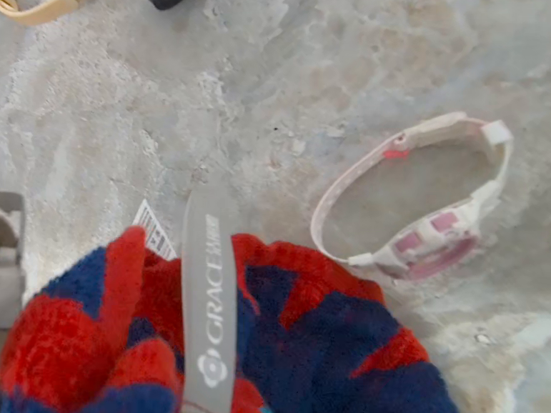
> Work out how far the spot at column 19, row 32 is from the camera's viewpoint. Tell me briefly.
10.6 in.
> From where this photo was taken, how far away is the spot at column 10, row 165? Tell me briefly.
About 10.4 in from the camera.
> camera to the spot at column 494, row 266 distance pls
Tell me briefly.
Maybe 8.6 in.
